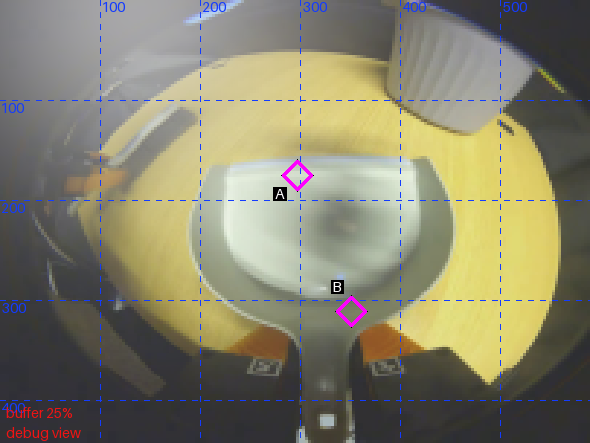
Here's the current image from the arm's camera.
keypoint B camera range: 11.9 cm
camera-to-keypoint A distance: 17.3 cm
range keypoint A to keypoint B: 13.4 cm
